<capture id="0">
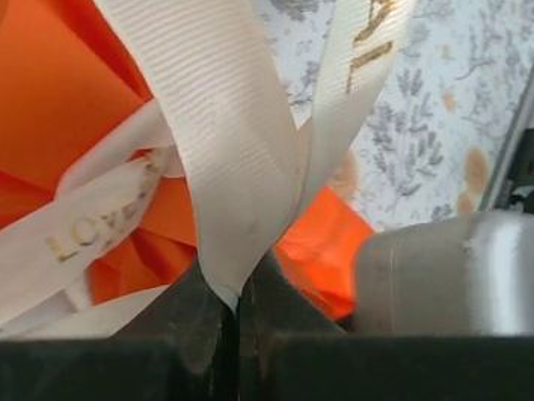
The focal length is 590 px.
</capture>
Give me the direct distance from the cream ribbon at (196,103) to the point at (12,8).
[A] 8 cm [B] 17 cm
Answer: [A] 8 cm
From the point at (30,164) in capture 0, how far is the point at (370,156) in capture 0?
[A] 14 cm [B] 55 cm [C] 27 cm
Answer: [C] 27 cm
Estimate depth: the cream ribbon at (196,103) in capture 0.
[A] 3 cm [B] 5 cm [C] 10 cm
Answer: [C] 10 cm
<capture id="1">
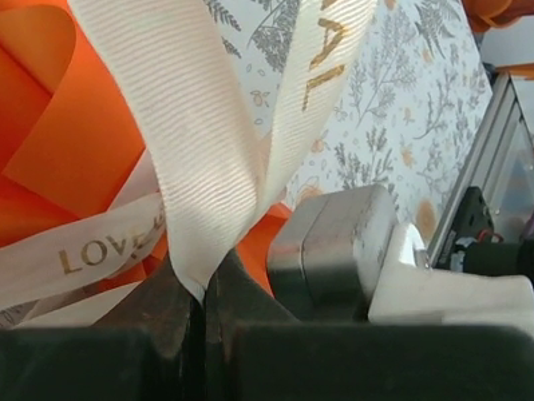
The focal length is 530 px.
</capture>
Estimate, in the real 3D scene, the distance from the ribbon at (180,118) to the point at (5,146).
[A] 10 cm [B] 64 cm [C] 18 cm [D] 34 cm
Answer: [A] 10 cm
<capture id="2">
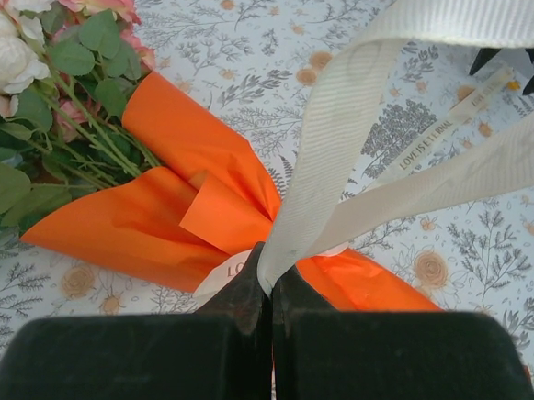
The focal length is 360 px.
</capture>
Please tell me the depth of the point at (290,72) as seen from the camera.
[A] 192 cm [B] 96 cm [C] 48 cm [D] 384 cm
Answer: [C] 48 cm
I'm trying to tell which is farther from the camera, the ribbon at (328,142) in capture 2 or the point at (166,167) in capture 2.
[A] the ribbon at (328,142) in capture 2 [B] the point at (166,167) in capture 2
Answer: [B] the point at (166,167) in capture 2
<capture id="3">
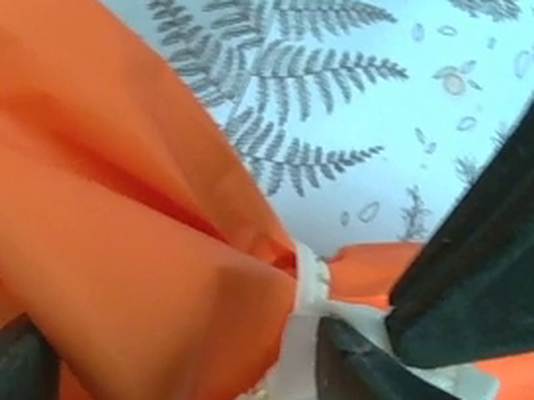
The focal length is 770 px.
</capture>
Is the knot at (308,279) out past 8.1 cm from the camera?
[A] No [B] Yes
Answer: [B] Yes
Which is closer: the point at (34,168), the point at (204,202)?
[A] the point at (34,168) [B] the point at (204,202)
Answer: [A] the point at (34,168)
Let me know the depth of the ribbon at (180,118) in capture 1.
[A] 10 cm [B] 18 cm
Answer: [A] 10 cm
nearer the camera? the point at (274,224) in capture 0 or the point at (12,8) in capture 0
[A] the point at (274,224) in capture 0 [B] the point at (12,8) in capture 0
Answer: [A] the point at (274,224) in capture 0
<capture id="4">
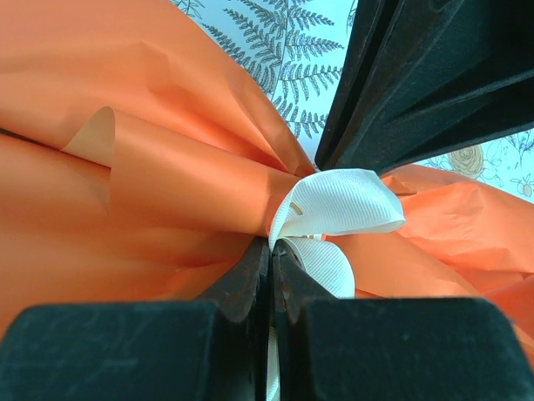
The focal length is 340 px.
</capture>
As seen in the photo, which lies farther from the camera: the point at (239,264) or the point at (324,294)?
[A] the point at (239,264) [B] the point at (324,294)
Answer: [A] the point at (239,264)
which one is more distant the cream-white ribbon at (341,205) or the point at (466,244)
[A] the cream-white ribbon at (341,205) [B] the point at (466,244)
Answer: [B] the point at (466,244)
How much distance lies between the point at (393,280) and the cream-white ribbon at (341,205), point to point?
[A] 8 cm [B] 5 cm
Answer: [B] 5 cm
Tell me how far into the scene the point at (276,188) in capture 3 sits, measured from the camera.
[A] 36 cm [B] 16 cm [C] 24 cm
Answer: [C] 24 cm
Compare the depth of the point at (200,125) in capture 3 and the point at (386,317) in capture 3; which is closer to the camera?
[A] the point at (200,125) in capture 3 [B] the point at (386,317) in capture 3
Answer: [B] the point at (386,317) in capture 3
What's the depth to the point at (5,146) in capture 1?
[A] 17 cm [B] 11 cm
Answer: [A] 17 cm
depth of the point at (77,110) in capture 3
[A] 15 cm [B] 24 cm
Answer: [A] 15 cm
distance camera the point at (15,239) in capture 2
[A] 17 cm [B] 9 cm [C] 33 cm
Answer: [C] 33 cm
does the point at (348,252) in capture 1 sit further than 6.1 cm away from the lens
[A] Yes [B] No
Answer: [A] Yes
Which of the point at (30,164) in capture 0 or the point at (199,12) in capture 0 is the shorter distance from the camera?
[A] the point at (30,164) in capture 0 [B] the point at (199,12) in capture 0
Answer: [B] the point at (199,12) in capture 0
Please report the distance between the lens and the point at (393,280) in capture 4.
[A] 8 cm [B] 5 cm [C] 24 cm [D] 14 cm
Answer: [D] 14 cm
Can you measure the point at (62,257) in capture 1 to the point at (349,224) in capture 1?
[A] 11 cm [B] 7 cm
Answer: [A] 11 cm
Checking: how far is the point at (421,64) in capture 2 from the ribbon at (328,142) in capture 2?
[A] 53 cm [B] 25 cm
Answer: [A] 53 cm
